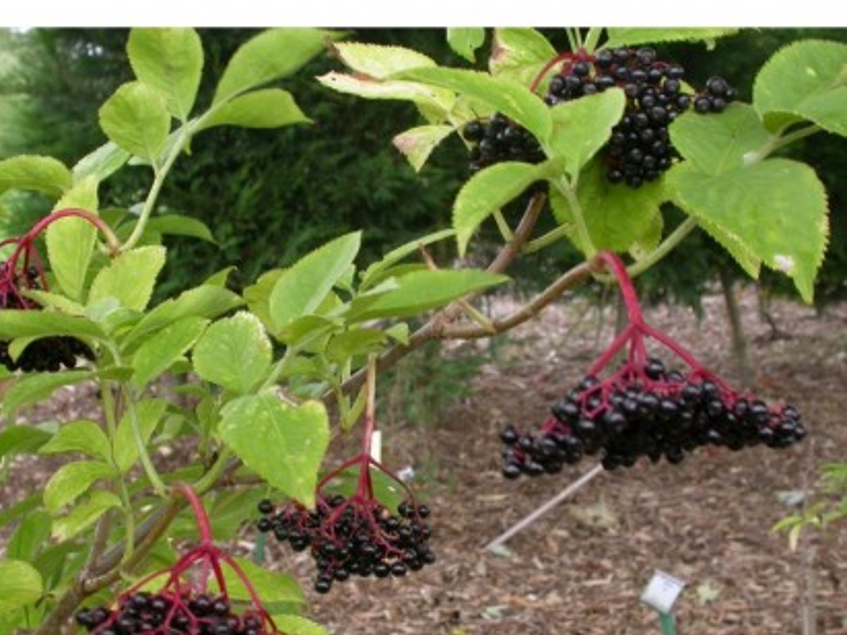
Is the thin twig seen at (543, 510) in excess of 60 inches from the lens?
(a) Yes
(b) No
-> (a) Yes
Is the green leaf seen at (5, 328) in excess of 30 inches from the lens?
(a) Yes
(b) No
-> (a) Yes
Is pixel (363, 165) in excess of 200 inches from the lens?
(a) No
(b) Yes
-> (a) No
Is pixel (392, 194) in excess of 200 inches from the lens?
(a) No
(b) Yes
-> (a) No
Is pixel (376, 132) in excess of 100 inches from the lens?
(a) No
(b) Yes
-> (b) Yes
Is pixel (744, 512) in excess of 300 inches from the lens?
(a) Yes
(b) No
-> (b) No
